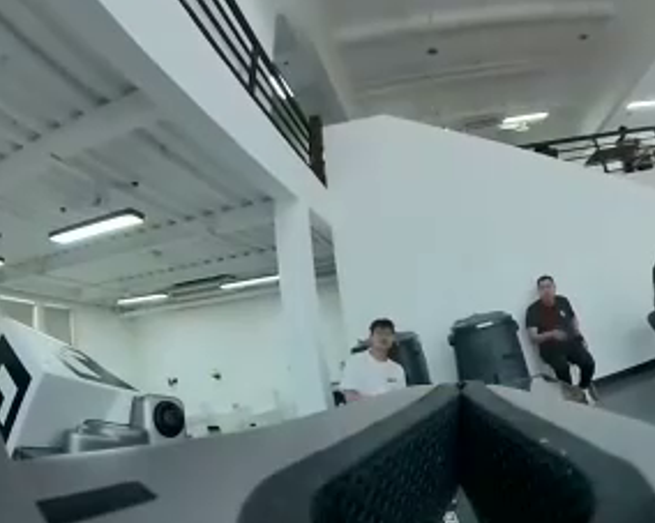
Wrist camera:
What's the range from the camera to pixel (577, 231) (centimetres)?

about 285.6cm

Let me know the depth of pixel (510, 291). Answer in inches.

about 117.7in

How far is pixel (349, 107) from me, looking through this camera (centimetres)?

about 575.6cm

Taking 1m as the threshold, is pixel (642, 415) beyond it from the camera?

yep

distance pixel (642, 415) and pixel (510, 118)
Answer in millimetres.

about 5589mm

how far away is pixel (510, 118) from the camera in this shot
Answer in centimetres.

about 554.7cm

